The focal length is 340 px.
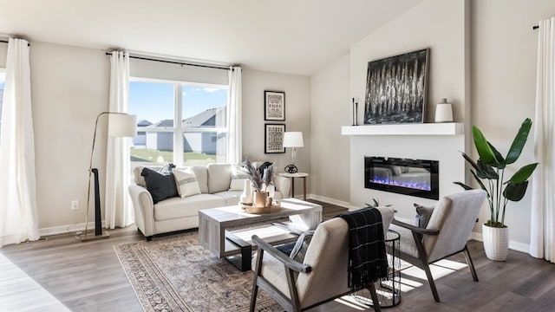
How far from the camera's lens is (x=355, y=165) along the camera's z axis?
5.60 m

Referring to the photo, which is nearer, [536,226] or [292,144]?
[536,226]

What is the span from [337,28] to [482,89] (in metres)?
2.12

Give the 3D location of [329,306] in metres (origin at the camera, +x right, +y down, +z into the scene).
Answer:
(0.41, 1.17, 2.62)

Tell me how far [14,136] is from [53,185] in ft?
2.55

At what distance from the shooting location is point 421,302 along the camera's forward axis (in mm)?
2637

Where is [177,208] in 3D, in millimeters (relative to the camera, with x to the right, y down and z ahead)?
(-1286, 673, 4332)

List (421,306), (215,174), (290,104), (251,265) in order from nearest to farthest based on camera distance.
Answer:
(421,306)
(251,265)
(215,174)
(290,104)

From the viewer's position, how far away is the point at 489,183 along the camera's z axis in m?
3.93

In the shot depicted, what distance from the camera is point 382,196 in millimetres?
5164

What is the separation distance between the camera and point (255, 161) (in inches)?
244

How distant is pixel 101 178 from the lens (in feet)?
15.6

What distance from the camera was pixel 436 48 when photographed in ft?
14.4

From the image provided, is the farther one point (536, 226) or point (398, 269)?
point (536, 226)

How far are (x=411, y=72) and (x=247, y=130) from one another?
2.94 metres

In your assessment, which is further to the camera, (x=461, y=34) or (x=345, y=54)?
(x=345, y=54)

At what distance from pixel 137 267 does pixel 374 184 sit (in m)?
3.57

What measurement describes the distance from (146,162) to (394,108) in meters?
3.82

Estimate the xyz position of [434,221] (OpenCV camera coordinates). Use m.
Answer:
(1.21, 0.51, 2.61)

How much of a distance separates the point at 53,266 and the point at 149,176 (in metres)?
1.44

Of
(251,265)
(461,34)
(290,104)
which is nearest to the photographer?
(251,265)

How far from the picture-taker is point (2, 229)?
400 cm

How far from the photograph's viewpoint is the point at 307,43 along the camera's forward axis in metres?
5.39
